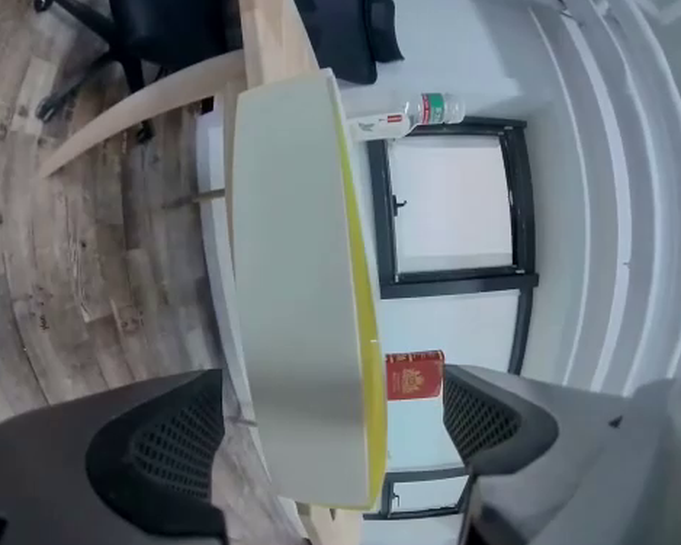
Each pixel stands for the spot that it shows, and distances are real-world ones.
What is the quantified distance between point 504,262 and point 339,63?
1315 millimetres

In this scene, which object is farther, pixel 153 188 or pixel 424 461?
pixel 424 461

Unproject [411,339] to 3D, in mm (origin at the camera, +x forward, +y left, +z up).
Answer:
(1248, -422, -400)

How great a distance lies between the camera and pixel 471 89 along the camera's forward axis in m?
0.695

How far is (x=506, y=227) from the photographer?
1.087m

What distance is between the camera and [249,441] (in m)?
1.170

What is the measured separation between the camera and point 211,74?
18.0 cm

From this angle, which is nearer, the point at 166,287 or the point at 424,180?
the point at 166,287

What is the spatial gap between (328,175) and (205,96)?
0.998 feet

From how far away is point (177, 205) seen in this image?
2.785ft

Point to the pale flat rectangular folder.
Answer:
(298,271)

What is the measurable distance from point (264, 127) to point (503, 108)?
1.354 metres

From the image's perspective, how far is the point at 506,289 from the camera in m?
1.072

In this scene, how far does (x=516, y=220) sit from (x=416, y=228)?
591 millimetres

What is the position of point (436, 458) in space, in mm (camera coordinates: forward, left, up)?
(1412, -777, -1527)

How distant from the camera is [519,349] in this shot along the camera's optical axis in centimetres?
115.6

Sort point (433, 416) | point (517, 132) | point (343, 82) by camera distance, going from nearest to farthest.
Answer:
point (343, 82)
point (517, 132)
point (433, 416)

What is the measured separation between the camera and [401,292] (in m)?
1.140
